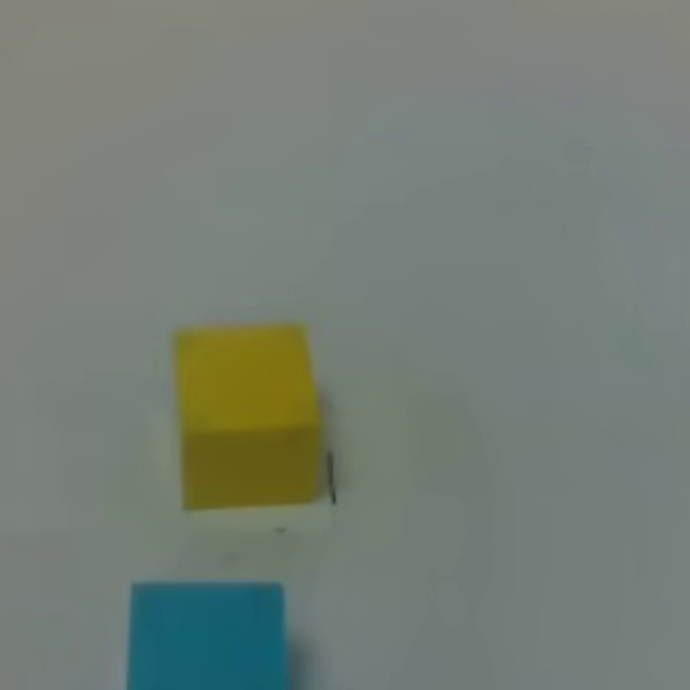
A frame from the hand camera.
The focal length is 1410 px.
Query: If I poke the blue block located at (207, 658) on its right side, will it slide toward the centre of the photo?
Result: no
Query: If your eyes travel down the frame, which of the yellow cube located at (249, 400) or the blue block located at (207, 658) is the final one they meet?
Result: the blue block
